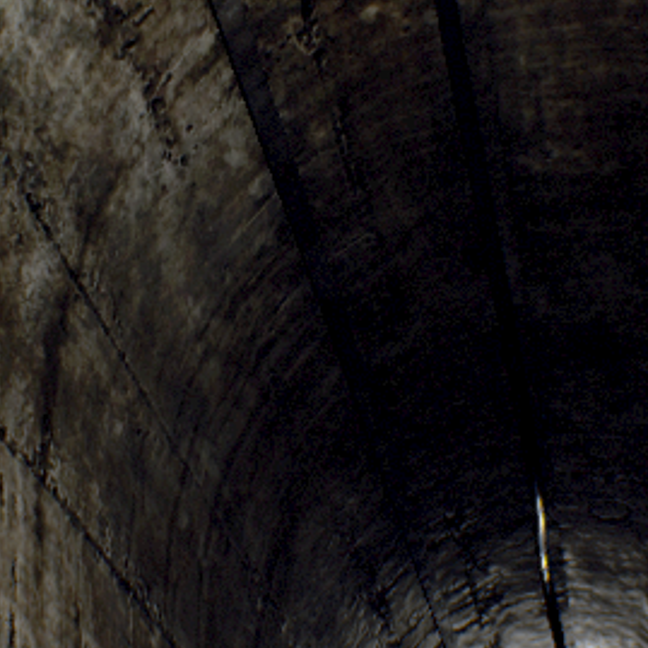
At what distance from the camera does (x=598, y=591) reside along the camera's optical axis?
2739mm

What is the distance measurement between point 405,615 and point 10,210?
1945mm

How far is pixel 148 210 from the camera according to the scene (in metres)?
1.34

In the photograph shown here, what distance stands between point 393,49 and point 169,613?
1178 millimetres

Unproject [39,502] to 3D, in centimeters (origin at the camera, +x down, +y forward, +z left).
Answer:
(27, 120, 45)

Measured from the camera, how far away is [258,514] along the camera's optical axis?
6.14ft

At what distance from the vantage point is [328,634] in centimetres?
230

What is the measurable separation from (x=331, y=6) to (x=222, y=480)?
102 cm

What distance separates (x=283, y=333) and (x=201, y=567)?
532 mm

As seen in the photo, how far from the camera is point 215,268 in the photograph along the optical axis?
1502mm

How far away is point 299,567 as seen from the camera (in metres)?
2.08

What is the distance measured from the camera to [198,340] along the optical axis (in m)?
1.54

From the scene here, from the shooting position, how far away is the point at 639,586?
2.69 meters

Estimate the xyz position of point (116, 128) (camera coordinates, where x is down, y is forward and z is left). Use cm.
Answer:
(-33, 124, 35)

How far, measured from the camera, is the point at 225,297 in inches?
60.9

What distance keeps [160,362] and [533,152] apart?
851 millimetres

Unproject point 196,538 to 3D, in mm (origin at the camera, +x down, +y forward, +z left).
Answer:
(448, 1670, 279)

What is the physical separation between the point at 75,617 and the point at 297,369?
2.33 ft
